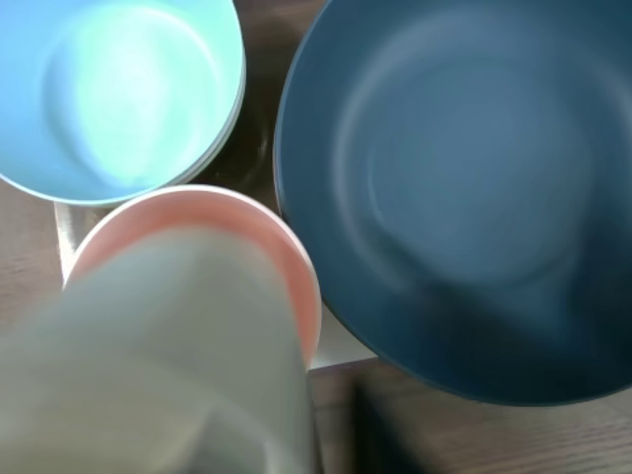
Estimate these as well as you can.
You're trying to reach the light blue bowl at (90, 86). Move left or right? left
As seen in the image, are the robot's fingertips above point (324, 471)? yes
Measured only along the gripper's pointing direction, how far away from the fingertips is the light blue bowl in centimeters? about 14.8 centimetres
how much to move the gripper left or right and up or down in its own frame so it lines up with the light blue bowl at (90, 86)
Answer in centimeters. 10.9 centimetres left and 4.7 centimetres up
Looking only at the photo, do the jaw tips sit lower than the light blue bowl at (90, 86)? yes
